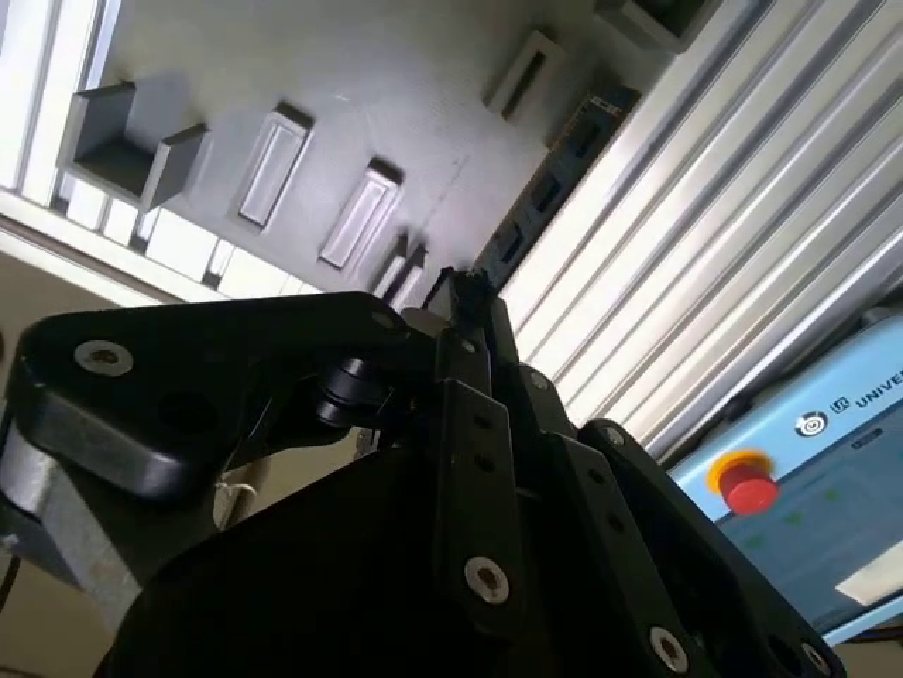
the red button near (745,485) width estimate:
0.03 m
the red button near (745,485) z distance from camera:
0.31 m
